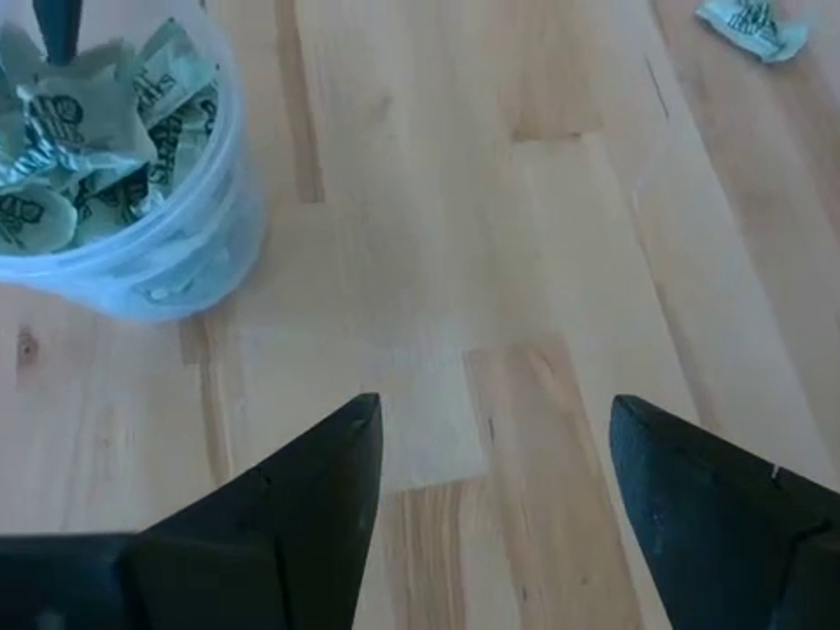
the cup at pixel <163, 254> left-right relation to gripper: left
the cup at pixel <163, 254> approach depth from the fingertips: 66 mm
